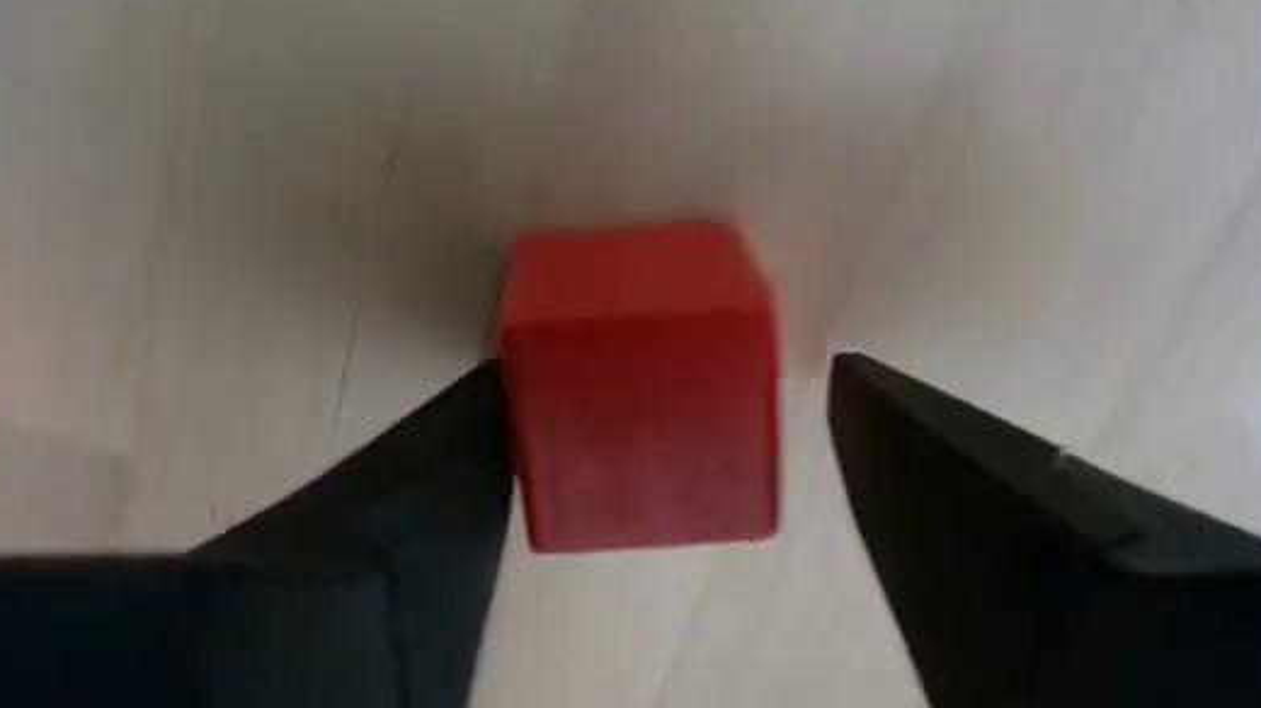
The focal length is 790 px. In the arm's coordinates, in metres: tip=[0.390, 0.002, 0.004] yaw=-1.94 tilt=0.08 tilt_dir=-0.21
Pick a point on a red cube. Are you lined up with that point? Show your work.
Red cube: at (634, 418)
Where the gripper would land: (670, 405)
Gap right in the picture: about -0.006 m
Gap up in the picture: about 0.010 m
Picture right, in the arm's axes = (cos(yaw), sin(yaw)) = (cos(-1.94), sin(-1.94)) = (-0.361, -0.933)
Picture up, in the arm's axes = (-sin(yaw), cos(yaw)) = (0.933, -0.361)
Move = gap right * picture right + gap up * picture up = -0.006 * (-0.361, -0.933) + 0.010 * (0.933, -0.361) = (0.011, 0.002) m
Target = tip + move = (0.390, 0.002) + (0.011, 0.002) = (0.401, 0.004) m
Length of the move = sqrt(0.011^2 + 0.002^2) = 0.011 m
Lined up (within 0.02 m)? 0.011 < 0.02, so yes
